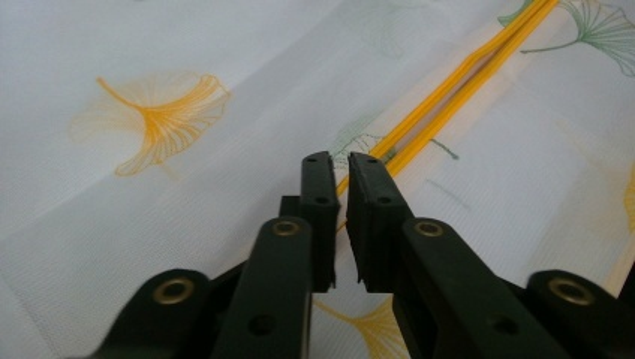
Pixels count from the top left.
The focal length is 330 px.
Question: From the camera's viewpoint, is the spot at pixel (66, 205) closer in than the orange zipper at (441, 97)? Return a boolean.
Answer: true

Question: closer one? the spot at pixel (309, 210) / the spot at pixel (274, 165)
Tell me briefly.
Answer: The spot at pixel (309, 210), by the look of it.

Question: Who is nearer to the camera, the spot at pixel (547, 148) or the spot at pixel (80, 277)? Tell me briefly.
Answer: The spot at pixel (80, 277) is closest.

